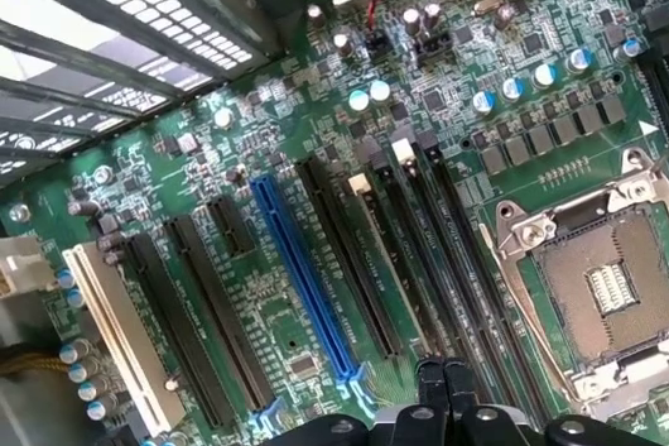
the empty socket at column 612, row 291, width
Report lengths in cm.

4.7 cm.

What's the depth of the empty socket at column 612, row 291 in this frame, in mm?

209 mm.

